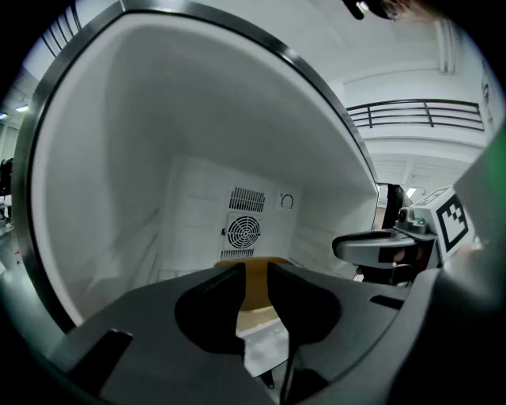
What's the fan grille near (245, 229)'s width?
7.9 cm
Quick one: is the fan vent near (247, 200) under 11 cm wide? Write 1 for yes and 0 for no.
1
